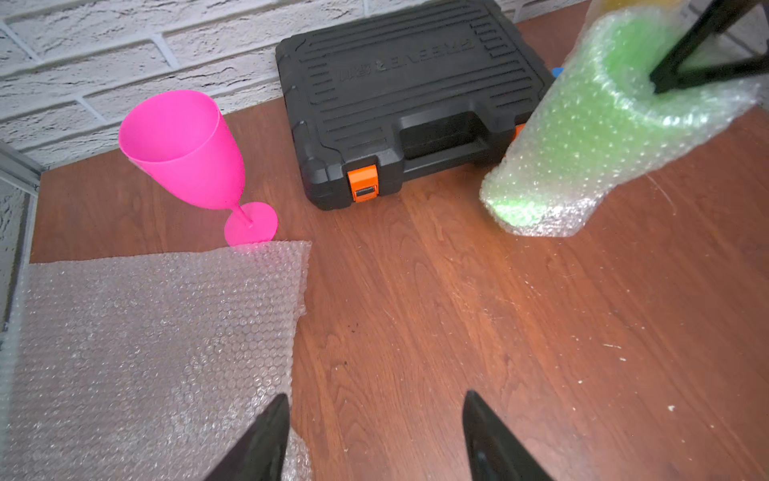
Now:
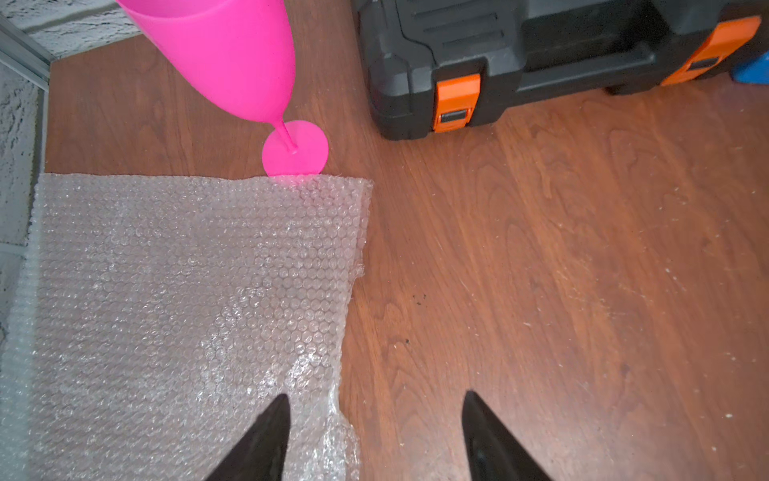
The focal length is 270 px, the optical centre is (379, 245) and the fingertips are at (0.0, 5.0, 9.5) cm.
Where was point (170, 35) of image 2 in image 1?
[162, 169]
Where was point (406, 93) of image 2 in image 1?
[326, 181]
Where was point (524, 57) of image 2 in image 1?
[402, 153]
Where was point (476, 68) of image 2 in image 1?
[372, 162]
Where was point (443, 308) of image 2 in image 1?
[372, 332]
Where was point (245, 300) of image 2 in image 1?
[210, 348]
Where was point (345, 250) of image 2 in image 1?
[290, 296]
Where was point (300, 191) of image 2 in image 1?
[254, 255]
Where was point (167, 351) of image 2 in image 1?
[140, 403]
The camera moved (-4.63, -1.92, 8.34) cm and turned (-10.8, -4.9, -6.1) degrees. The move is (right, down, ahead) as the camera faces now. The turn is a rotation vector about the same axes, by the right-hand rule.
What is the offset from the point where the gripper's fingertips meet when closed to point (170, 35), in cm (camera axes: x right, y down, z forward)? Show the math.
Same point in image 1: (162, 169)
Lens distortion: small, but non-square pixels can throw off triangulation
Depth by eye ~ 13.4 cm
Right of the camera ~ -10.4 cm
Down from the camera ~ -9.8 cm
From the fingertips = (right, down, depth) - fingertips = (-10.4, -9.8, 13.4) - (0.0, 5.0, 9.5) = (-10.4, -14.8, 3.9) cm
Between the fingers? no
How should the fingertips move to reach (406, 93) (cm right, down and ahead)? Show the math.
Same point in image 1: (326, 181)
Lens distortion: small
With the camera's turn undone = (326, 181) rotated by (10.8, 4.9, 6.1) degrees = (357, 121)
Parallax in x = 357 - 406 = -49 px
Pixels from centre = 357 - 379 = -22 px
Depth = (focal length * move right - pixels from centre * move ahead) / parallax = (270 * (-4.63) - (-22) * 8.34) / (-49) = (-1250.1 - (-183.48)) / (-49) = -1066.62 / (-49) = 21.8 cm
Right of the camera ~ 2.2 cm
Down from the camera ~ -11.5 cm
From the fingertips = (right, down, depth) - fingertips = (2.2, -11.5, 21.8) - (0.0, 5.0, 9.5) = (2.2, -16.5, 12.3) cm
Between the fingers? no
